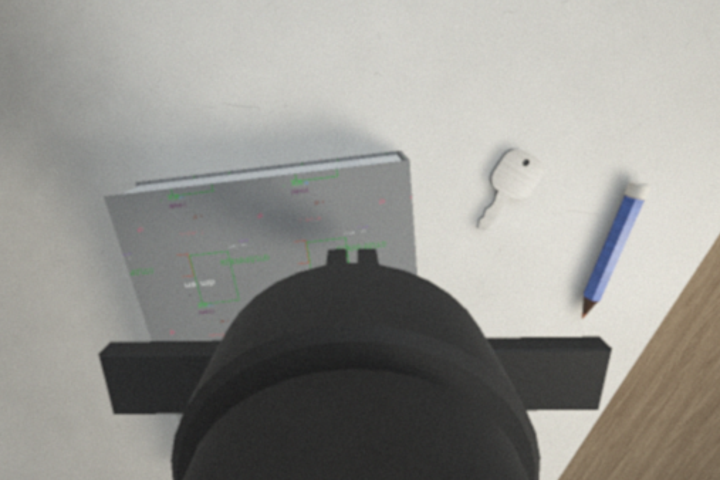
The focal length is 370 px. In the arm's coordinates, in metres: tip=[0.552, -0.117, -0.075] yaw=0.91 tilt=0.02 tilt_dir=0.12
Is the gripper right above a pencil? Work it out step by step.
Pencil: at (614, 243)
Where the gripper would land: (351, 246)
Gap right in the image ≈ 0.145 m
Gap up in the image ≈ -0.011 m
Image right, in the arm's axes = (cos(yaw), sin(yaw)) = (cos(0.91), sin(0.91)) = (0.614, 0.790)
Image up, in the arm's axes = (-sin(yaw), cos(yaw)) = (-0.790, 0.614)
Move = gap right · image right + gap up · image up = 0.145 · (0.614, 0.790) + (-0.011) · (-0.790, 0.614) = (0.098, 0.108) m
Goal = tip + move = (0.552, -0.117) + (0.098, 0.108) = (0.650, -0.009) m
Distance to move = √(0.098² + 0.108²) = 0.146 m
Lined up (within 0.02 m)? 0.146 ≥ 0.02, so no
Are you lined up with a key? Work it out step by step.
Key: at (510, 182)
Where the gripper would land: (351, 246)
Gap right in the image ≈ 0.086 m
Gap up in the image ≈ 0.024 m
Image right, in the arm's axes = (cos(yaw), sin(yaw)) = (cos(0.91), sin(0.91)) = (0.614, 0.790)
Image up, in the arm's axes = (-sin(yaw), cos(yaw)) = (-0.790, 0.614)
Move = gap right · image right + gap up · image up = 0.086 · (0.614, 0.790) + 0.024 · (-0.790, 0.614) = (0.034, 0.083) m
Goal = tip + move = (0.552, -0.117) + (0.034, 0.083) = (0.586, -0.034) m
Distance to move = √(0.034² + 0.083²) = 0.090 m
Lined up (within 0.02 m)? 0.090 ≥ 0.02, so no
